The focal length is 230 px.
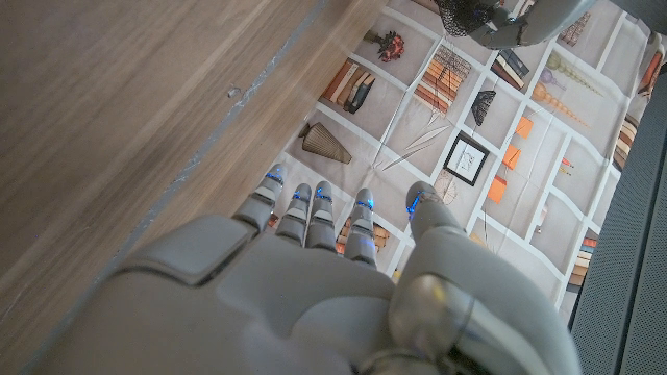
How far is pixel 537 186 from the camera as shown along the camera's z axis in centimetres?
64.0

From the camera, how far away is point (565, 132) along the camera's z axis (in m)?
0.67

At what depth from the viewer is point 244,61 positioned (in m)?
0.24

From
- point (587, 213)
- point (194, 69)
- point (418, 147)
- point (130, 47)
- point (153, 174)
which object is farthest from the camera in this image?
point (587, 213)

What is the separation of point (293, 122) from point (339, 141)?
0.12 m

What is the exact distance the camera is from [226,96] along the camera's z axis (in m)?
0.24

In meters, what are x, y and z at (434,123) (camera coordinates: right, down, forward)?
(0.256, -0.177, 0.616)

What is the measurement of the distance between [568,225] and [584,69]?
458 millimetres

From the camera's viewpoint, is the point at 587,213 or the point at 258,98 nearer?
the point at 258,98

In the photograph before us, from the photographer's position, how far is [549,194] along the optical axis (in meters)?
0.64

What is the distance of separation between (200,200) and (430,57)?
0.66 meters

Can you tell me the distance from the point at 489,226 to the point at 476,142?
211 millimetres

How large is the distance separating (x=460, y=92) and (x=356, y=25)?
329 mm

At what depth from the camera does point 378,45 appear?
2.076 feet

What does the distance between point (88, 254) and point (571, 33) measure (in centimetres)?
119.7

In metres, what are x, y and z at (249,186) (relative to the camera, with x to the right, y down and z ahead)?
(-0.183, -0.016, 0.479)

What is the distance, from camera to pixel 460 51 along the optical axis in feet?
2.17

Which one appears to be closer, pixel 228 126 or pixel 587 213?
pixel 228 126

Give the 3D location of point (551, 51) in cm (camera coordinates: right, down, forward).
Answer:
(65.3, -40.6, 70.6)

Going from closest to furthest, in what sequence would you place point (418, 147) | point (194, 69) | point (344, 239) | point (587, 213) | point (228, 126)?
point (194, 69), point (228, 126), point (344, 239), point (418, 147), point (587, 213)

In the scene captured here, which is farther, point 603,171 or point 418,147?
point 603,171

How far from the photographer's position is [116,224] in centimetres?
20.5

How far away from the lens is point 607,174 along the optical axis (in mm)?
680
